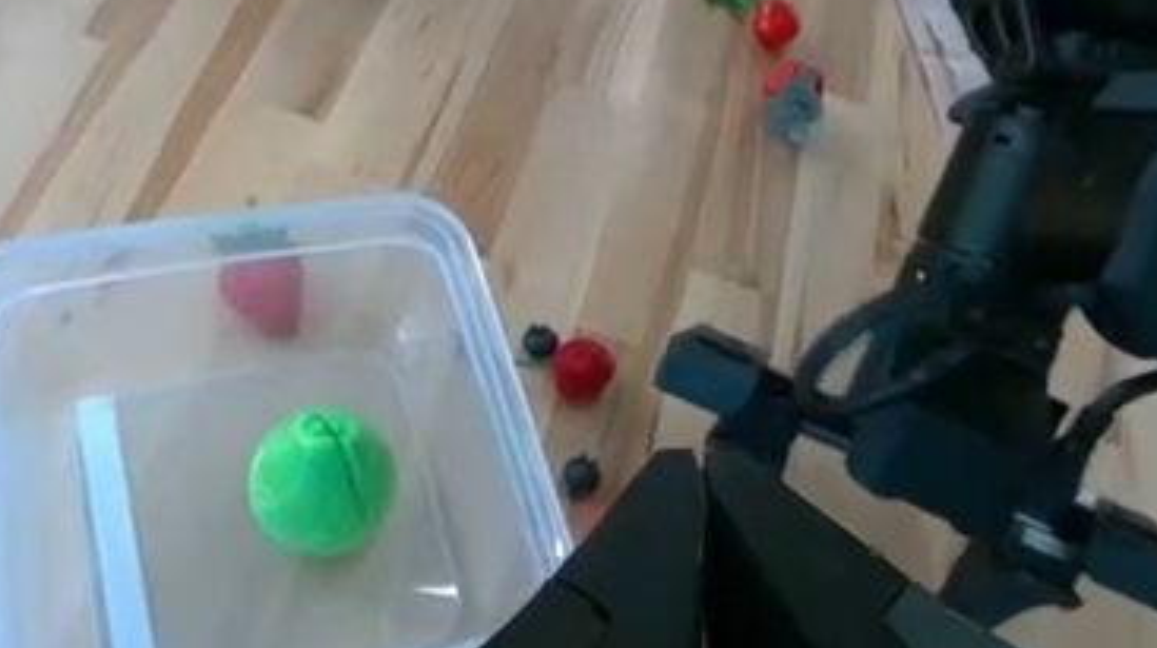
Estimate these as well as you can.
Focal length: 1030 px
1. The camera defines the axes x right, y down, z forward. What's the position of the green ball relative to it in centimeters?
(-10.3, 5.3, 35.2)
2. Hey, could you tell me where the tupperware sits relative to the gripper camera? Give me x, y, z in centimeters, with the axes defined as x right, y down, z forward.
(-22.2, -0.4, 37.9)
